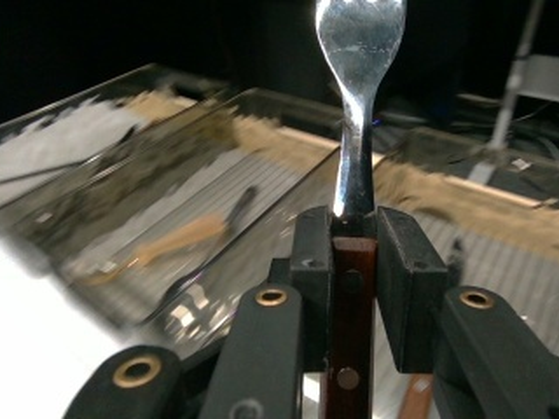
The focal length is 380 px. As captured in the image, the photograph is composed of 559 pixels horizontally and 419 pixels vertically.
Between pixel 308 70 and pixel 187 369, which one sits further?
pixel 308 70

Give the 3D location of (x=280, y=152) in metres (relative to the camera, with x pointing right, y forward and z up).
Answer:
(0.002, 0.446, 0.066)

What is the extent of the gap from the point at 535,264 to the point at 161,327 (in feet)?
0.929

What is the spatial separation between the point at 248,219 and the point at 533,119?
6.007 ft

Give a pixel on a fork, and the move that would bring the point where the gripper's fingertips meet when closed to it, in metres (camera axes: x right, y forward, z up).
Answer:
(358, 96), offset (0.002, -0.014, 0.036)

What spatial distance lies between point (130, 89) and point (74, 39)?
54.7cm

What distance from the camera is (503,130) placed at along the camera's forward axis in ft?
4.766

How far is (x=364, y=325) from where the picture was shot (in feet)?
0.276

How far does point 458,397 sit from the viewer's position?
63mm

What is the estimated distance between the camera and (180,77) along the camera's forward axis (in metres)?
0.504

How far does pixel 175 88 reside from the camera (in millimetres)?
519

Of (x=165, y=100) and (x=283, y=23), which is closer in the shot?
(x=165, y=100)

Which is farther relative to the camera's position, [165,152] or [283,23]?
[283,23]

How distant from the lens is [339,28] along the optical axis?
101mm

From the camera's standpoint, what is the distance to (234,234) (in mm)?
361

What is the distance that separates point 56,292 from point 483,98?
1939 millimetres

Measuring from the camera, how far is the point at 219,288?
25.0cm

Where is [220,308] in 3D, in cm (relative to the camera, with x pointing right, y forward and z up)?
(-3.9, 26.0, -6.6)
